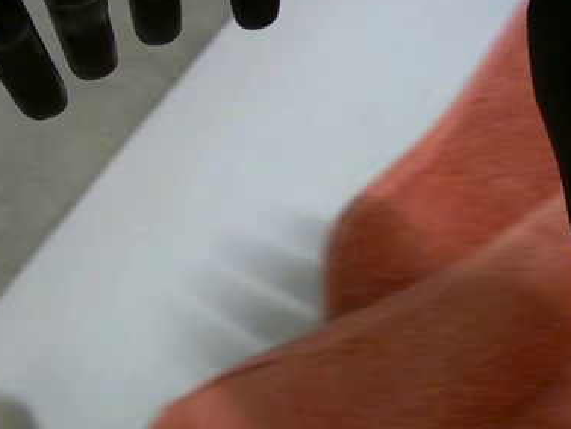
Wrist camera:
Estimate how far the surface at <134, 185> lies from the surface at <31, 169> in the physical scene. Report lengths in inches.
It's about 3.6 inches.
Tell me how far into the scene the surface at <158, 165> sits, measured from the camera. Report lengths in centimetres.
About 53.1 centimetres from the camera.
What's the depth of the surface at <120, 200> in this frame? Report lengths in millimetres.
I'd estimate 534 millimetres.
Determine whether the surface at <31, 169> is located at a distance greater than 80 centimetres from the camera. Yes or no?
no
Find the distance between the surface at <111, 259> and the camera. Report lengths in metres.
I'd estimate 0.492 metres.
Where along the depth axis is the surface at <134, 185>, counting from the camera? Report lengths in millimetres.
It's 534 millimetres away.
